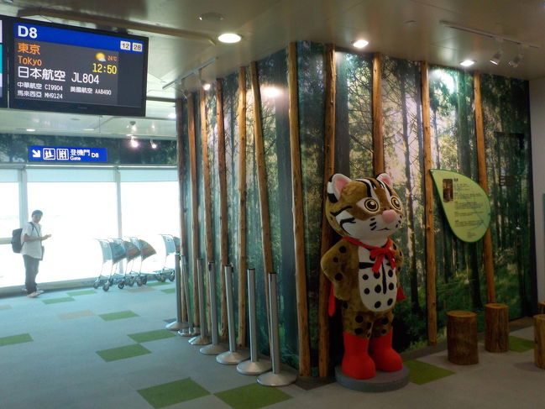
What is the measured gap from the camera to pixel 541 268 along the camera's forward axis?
633 centimetres

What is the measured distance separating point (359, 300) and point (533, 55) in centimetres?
319

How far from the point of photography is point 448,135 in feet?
17.9

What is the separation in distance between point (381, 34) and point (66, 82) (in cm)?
258

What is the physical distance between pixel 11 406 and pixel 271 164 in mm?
3061

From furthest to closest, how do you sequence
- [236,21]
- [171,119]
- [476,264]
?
[171,119]
[476,264]
[236,21]

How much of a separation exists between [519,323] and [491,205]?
152cm

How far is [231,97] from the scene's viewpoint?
5.54 meters

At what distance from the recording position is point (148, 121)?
8.55 metres

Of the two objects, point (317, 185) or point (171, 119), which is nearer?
point (317, 185)

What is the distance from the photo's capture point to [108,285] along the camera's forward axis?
9.41 meters

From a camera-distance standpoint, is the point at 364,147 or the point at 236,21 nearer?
the point at 236,21

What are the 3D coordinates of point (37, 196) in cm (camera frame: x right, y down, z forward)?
(-460, -15, 979)

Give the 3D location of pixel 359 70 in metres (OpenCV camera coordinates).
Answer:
(0.83, -1.27, 4.73)

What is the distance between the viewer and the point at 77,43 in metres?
3.51

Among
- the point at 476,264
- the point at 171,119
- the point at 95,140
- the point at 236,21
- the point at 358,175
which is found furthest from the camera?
the point at 95,140

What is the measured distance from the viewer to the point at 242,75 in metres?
5.17

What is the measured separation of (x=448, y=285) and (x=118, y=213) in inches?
287

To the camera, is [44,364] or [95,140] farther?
[95,140]

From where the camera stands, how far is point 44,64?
344 cm

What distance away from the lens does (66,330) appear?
654 cm

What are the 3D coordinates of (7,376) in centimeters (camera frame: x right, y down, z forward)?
(-256, 166, 483)

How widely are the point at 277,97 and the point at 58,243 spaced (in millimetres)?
7231
